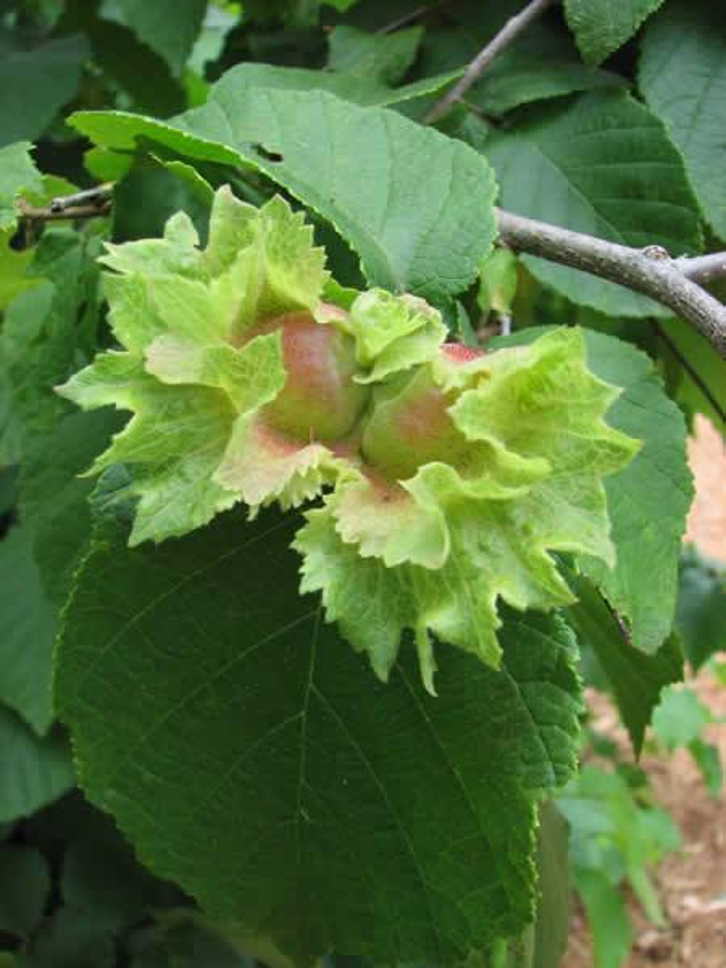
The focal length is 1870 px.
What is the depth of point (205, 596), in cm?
27.3
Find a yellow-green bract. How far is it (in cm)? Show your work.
Location: (350, 431)
Opposite edges: (108, 300), (612, 562)
Apparent span = √((612 - 108)² + (562 - 300)²) = 568 px
Real span ≈ 7.2 cm
Distance = focal length · real span / apparent span = 1870 · 7.2 / 568 = 23.7 cm
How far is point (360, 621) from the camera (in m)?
0.233
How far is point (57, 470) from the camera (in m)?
0.372
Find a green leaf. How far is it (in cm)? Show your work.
Location: (308, 751)
Opposite edges: (66, 625), (531, 867)
Apparent span = √((531 - 66)² + (867 - 625)²) = 524 px
Real span ≈ 7.8 cm
Distance = focal length · real span / apparent span = 1870 · 7.8 / 524 = 27.8 cm
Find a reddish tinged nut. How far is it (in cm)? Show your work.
Location: (417, 425)
Opposite edges: (383, 473), (470, 347)
Apparent span = √((470 - 383)² + (473 - 347)²) = 153 px
Real span ≈ 2.0 cm
Distance = focal length · real span / apparent span = 1870 · 2.0 / 153 = 24.4 cm
